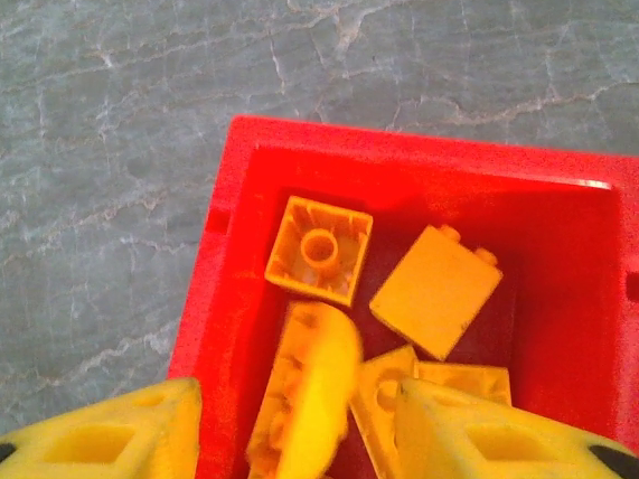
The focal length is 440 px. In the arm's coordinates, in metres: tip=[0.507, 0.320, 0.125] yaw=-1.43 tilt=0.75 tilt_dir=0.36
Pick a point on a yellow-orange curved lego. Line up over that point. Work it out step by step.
Yellow-orange curved lego: pixel (301, 422)
Spot straight below the gripper: (332, 383)
Error right in the image ≈ -0.010 m
Error up in the image ≈ -0.012 m
Image right, in the arm's axes = (cos(yaw), sin(yaw)) = (cos(-1.43), sin(-1.43)) = (0.140, -0.990)
Image up, in the arm's axes = (-sin(yaw), cos(yaw)) = (0.990, 0.140)
Move = error right * image right + error up * image up = -0.010 * (0.140, -0.990) + (-0.012) * (0.990, 0.140) = (-0.013, 0.008) m
New position = tip + move = (0.507, 0.320) + (-0.013, 0.008) = (0.494, 0.328) m
Length of the move = sqrt((-0.013)^2 + 0.008^2) = 0.015 m
Lined up before moving (within 0.02 m)? 0.015 < 0.02, so yes
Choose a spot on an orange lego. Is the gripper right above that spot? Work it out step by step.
Orange lego: pixel (321, 241)
Spot straight below the gripper: (332, 383)
Error right in the image ≈ -0.003 m
Error up in the image ≈ 0.049 m
Image right, in the arm's axes = (cos(yaw), sin(yaw)) = (cos(-1.43), sin(-1.43)) = (0.140, -0.990)
Image up, in the arm's axes = (-sin(yaw), cos(yaw)) = (0.990, 0.140)
Move = error right * image right + error up * image up = -0.003 * (0.140, -0.990) + 0.049 * (0.990, 0.140) = (0.048, 0.010) m
New position = tip + move = (0.507, 0.320) + (0.048, 0.010) = (0.555, 0.330) m
Length of the move = sqrt(0.048^2 + 0.010^2) = 0.049 m
Lined up (within 0.02 m)? 0.049 >= 0.02, so no
